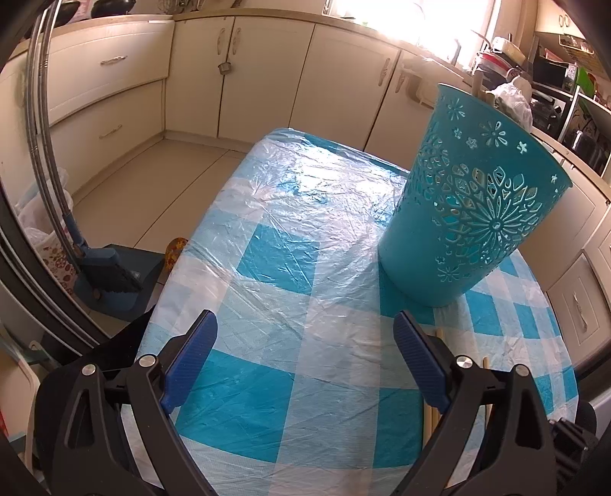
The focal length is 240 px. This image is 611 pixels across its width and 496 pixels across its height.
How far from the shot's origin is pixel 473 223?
0.385 ft

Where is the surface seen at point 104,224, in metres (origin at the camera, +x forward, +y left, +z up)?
(0.650, 0.754, 0.090)

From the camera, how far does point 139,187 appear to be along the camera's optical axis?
0.81 meters

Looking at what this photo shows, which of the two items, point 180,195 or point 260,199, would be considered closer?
point 260,199

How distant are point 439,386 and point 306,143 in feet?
1.13

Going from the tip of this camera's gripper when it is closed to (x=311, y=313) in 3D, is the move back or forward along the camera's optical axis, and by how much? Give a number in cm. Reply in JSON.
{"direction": "forward", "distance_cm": 2.4}

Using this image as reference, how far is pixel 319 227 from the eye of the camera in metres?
0.22

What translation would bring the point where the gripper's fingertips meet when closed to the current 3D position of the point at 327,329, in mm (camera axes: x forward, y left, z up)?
(19, -16, -19)

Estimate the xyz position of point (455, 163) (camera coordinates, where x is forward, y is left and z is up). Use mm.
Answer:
(113, -91, 51)

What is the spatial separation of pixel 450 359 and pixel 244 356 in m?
0.11

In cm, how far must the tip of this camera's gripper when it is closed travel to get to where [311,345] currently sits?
2.8

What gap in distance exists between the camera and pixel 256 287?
0.16 metres

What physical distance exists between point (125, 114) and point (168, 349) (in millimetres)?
1206

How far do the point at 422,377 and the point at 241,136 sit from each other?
1236 mm

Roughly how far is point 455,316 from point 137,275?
0.69 metres

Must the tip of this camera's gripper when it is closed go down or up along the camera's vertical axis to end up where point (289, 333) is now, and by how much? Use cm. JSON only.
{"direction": "down", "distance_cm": 1.9}

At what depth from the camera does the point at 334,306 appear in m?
0.16

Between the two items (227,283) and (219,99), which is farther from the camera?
(219,99)

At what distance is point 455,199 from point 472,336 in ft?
0.46

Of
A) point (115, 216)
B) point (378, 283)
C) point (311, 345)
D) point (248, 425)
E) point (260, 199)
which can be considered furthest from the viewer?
point (115, 216)

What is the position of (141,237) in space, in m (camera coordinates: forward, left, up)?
(0.666, 0.553, 0.036)

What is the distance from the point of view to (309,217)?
0.22m

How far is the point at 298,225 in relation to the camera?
0.692 ft

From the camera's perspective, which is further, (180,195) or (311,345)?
(180,195)

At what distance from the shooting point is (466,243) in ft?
0.42

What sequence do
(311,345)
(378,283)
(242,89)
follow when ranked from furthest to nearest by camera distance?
(242,89)
(378,283)
(311,345)

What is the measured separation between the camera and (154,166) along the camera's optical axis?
3.058 feet
